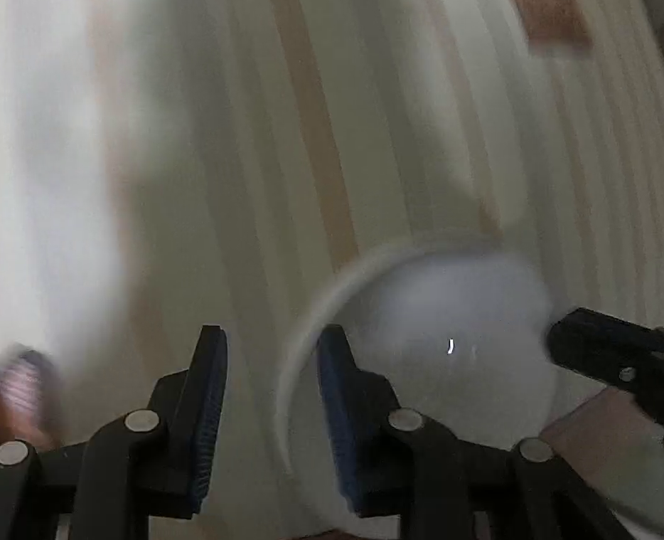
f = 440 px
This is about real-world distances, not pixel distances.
Prompt: What is the direct line distance between point [583, 196] and point [17, 18]?
Response: about 33.1 cm

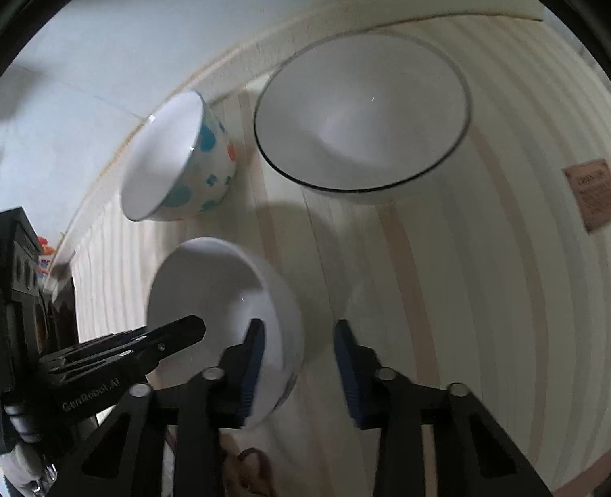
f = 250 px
Prompt: What is the direct line distance between point [178, 87] and point [251, 342]?
Response: about 26.6 cm

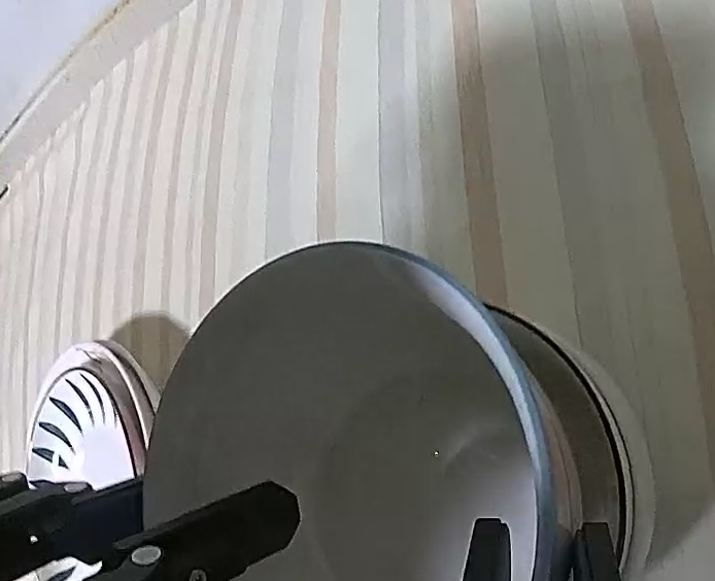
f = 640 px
Prompt: What is the direct line distance between point [205, 445] and point [464, 409]?
Response: about 6.9 cm

